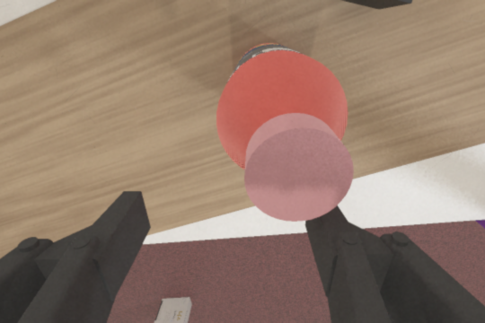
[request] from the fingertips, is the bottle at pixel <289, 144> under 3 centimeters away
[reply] no
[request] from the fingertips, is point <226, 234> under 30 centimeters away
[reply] yes
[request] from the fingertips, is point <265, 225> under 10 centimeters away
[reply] no
